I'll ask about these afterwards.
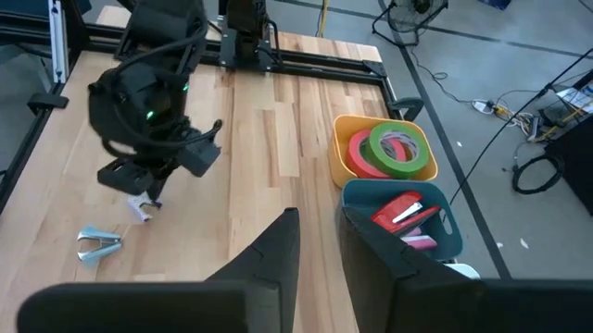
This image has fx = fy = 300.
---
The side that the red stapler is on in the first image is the right.
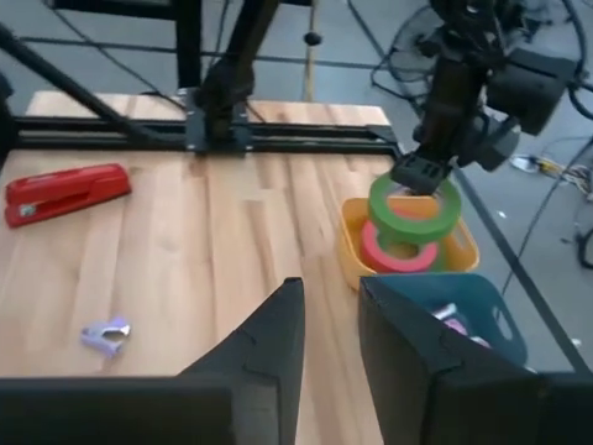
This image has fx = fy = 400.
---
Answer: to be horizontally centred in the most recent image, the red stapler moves right.
